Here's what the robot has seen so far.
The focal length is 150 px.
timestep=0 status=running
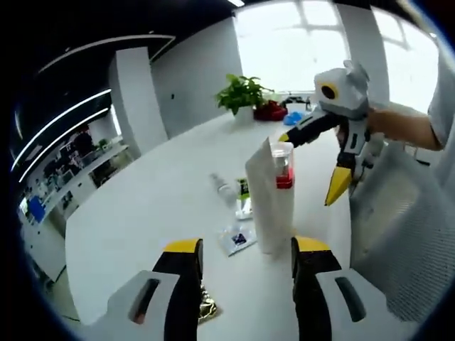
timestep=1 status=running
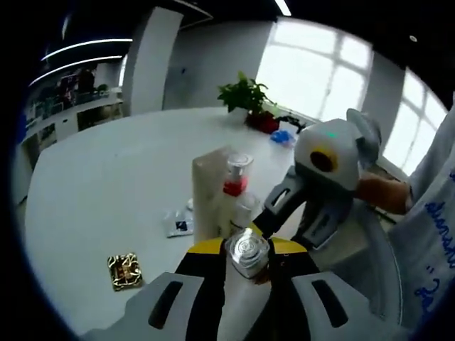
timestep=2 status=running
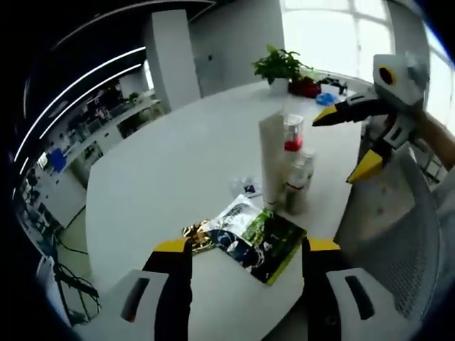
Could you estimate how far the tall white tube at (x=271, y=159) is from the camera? Roughly 195 mm.
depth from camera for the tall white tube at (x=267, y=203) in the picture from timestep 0 Roughly 144 mm.
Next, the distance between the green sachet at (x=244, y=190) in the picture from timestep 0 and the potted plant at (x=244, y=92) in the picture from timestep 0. Roughly 780 mm.
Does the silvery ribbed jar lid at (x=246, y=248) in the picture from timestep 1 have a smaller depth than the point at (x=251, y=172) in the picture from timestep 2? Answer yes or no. Yes.
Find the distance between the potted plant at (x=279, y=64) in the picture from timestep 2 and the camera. Roughly 788 mm.
